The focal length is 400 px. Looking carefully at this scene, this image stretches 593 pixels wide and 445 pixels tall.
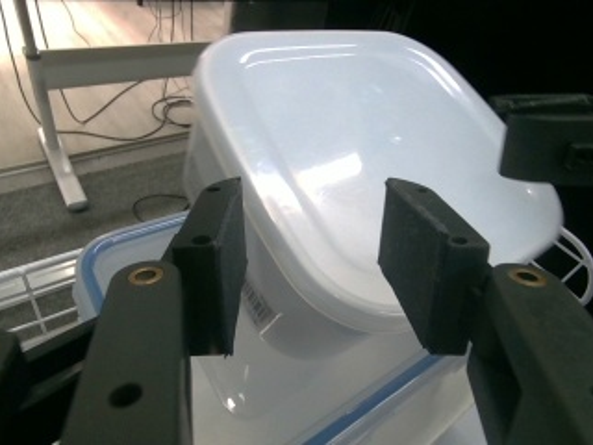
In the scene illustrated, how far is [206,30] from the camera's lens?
224.1 cm

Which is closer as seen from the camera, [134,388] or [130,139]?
[134,388]

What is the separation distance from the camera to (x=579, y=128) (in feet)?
0.45

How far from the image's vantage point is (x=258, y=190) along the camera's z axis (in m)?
0.16

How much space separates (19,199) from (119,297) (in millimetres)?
1571

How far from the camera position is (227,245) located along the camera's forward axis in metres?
0.09

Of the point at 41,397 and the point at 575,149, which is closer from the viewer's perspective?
the point at 41,397

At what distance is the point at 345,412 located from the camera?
0.14m

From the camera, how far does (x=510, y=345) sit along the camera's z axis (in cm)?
6.5

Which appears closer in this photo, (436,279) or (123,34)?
(436,279)

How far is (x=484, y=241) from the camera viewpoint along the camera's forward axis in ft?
0.26

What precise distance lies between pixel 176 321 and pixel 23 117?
2.00m

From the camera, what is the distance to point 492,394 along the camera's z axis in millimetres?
74

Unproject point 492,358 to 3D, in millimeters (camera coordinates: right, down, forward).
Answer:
(37, 26, 77)

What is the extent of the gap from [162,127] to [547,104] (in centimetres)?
184.0

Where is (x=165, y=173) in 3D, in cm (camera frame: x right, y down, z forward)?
(-53.7, -20.1, 163.0)

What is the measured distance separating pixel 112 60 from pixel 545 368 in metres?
1.67
